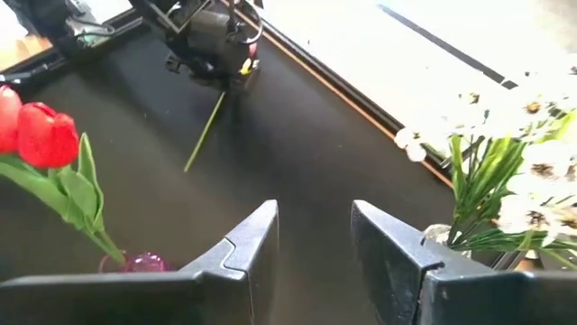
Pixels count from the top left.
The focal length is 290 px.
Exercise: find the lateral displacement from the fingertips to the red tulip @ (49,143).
6.7 inches to the left.

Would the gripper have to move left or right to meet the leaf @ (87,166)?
Left.

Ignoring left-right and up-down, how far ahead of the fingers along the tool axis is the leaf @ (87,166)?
Roughly 5.3 inches.

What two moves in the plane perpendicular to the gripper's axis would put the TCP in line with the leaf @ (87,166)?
7.4 inches to the left / 1.4 inches down.

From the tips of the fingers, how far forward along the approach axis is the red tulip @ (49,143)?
Roughly 3.4 inches.

